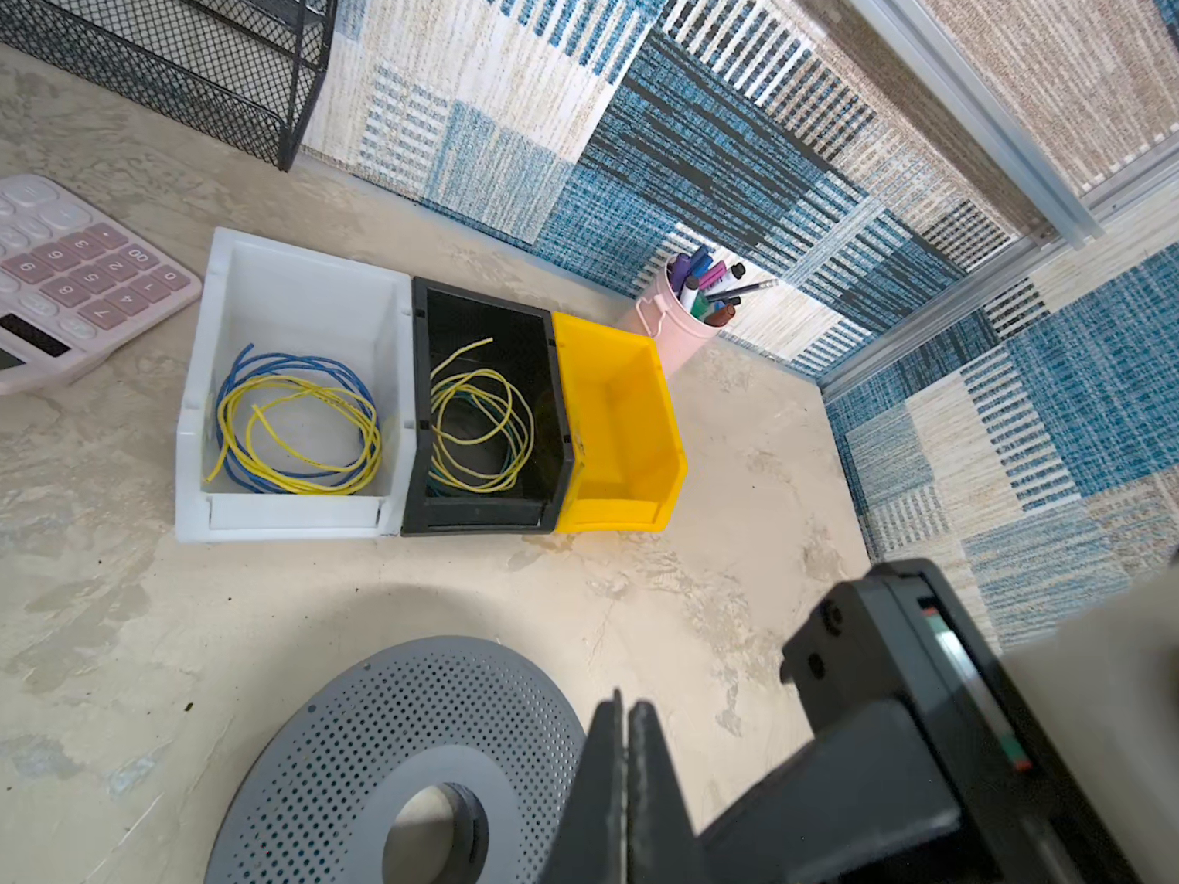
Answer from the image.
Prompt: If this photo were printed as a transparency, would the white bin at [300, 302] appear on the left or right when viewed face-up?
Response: left

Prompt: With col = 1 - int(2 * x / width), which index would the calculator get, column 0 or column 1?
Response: column 1

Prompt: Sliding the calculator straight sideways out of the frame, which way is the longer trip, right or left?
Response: right

